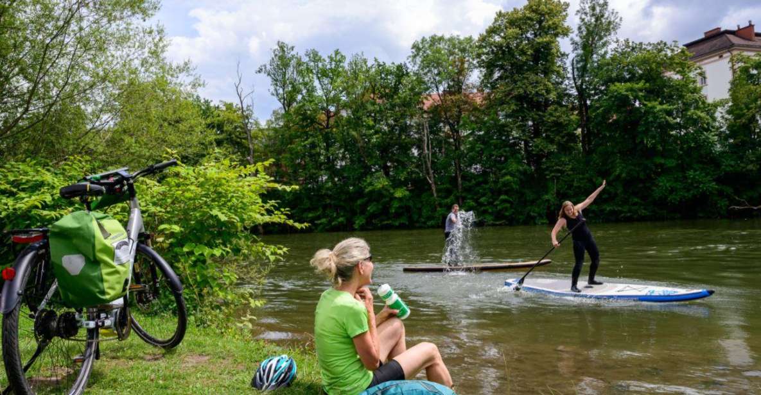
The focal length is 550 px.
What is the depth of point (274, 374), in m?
4.082
